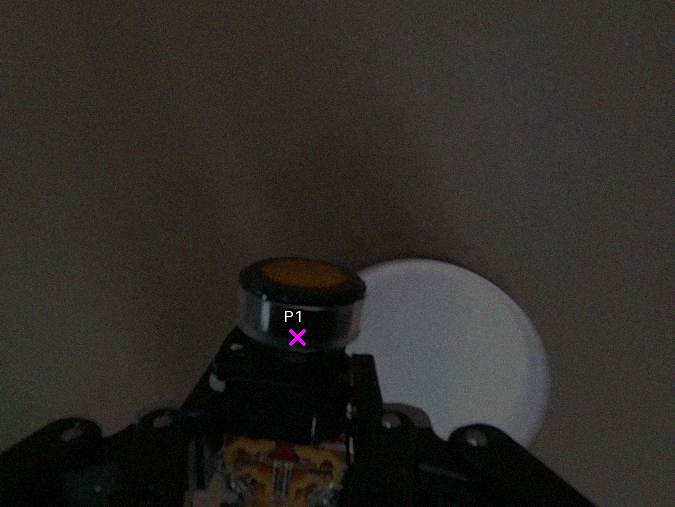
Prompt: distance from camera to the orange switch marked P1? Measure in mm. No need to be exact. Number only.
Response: 124

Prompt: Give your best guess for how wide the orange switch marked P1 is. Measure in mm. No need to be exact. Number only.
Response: 33

